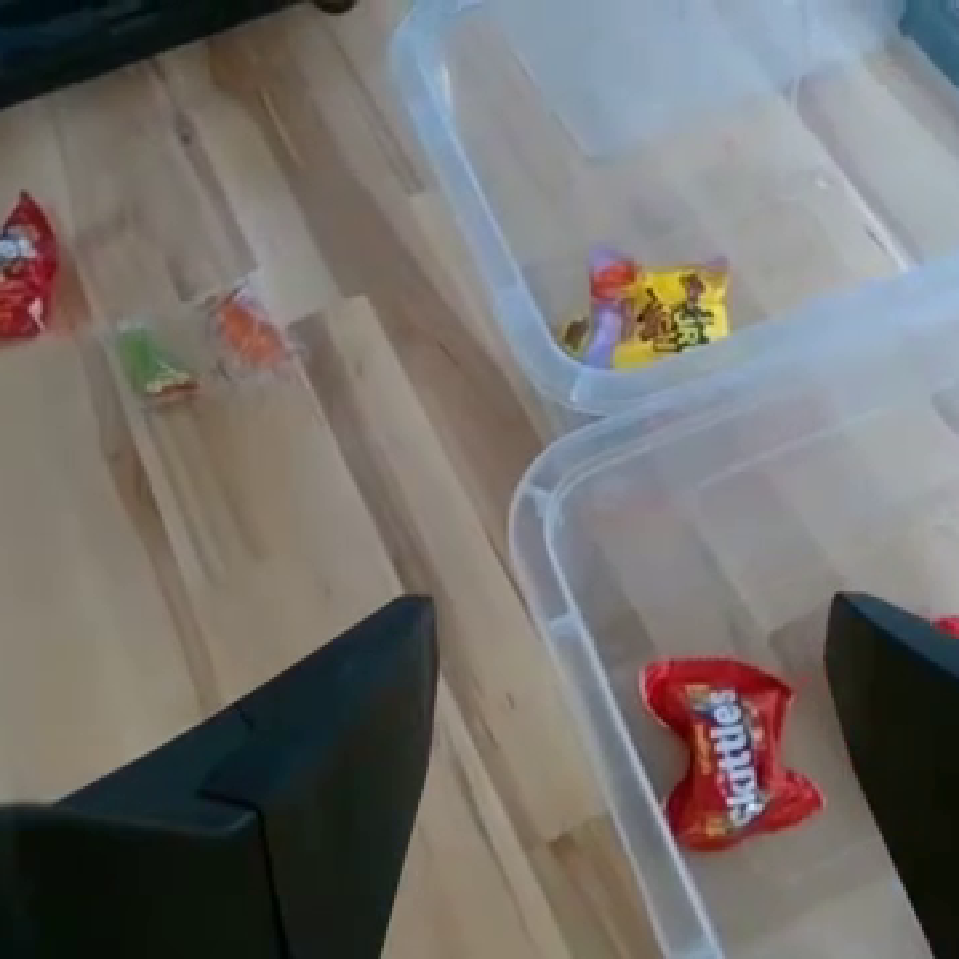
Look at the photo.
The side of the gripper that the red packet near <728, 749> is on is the right.
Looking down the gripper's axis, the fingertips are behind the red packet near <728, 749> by 0.189 m.
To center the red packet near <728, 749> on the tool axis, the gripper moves 0.057 m to the right and 0.165 m down.
